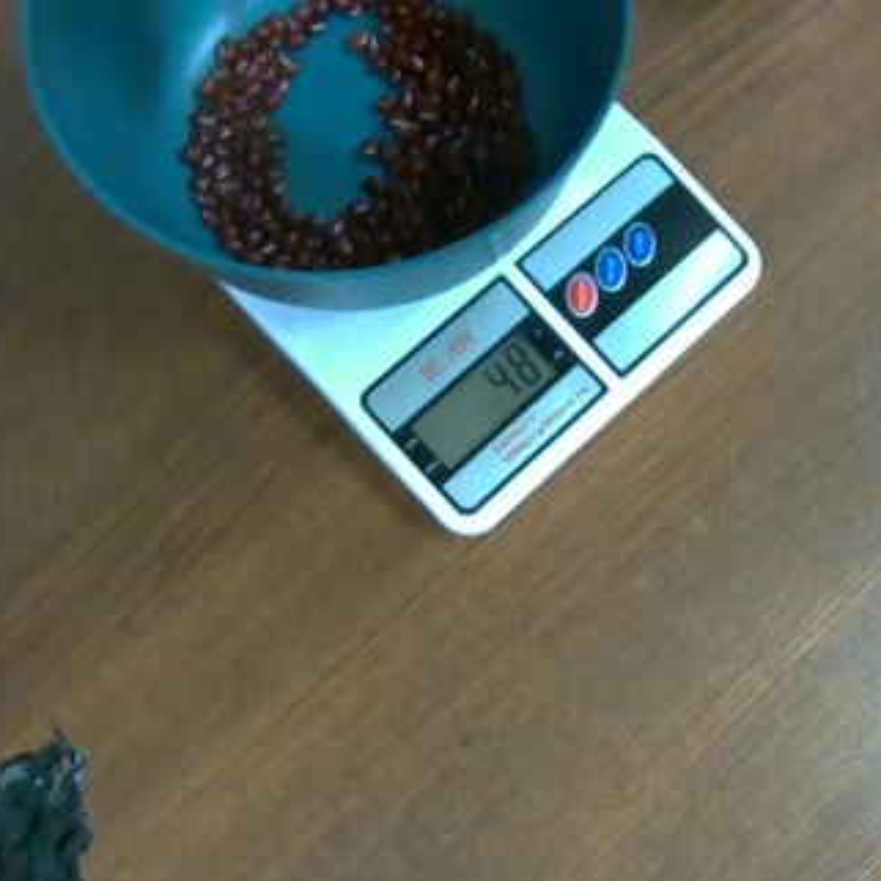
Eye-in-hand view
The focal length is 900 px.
Q1. How big is the gap between the gripper tips and the white scale at (x=566, y=358)?
A1. 23.5cm.

